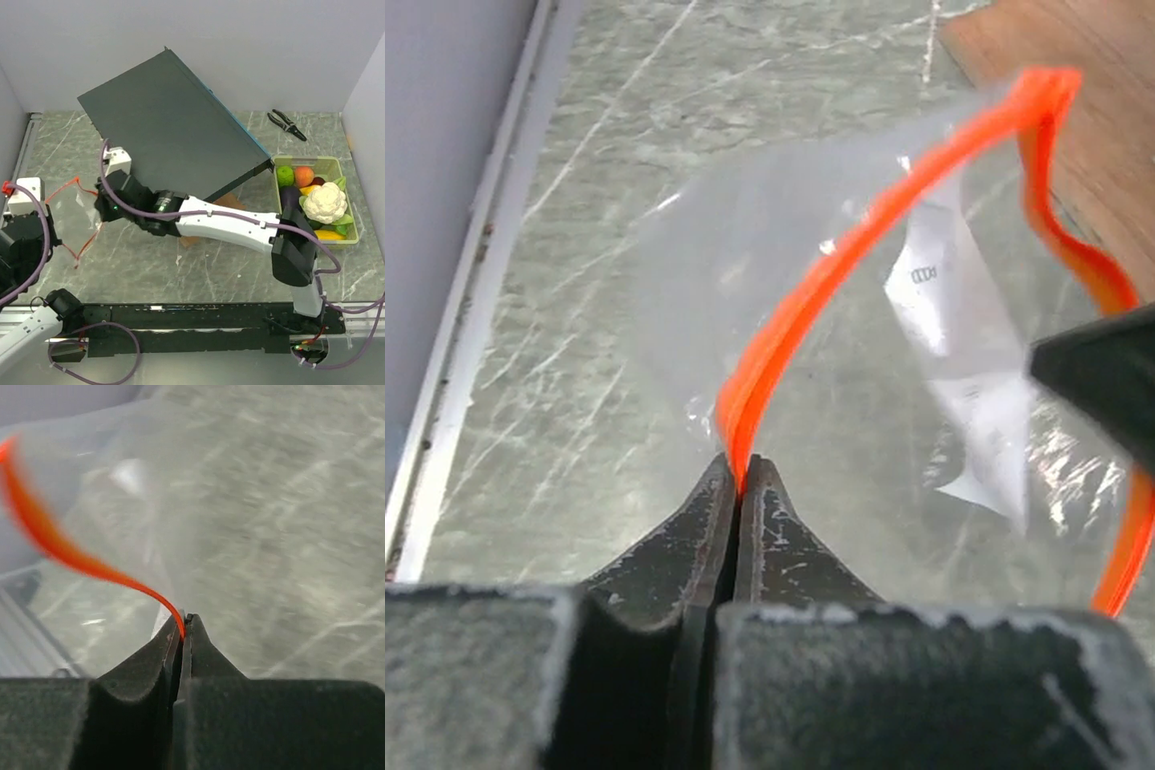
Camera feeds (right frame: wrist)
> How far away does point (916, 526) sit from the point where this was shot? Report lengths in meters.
I'd say 0.407 m.
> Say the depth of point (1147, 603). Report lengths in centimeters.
That's 38.2 cm.
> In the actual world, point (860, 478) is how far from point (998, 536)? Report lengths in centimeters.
Looks like 8.6 cm.
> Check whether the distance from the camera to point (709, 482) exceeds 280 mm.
no
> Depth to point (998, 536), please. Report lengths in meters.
Around 0.401 m.
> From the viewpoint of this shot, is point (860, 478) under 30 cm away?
no
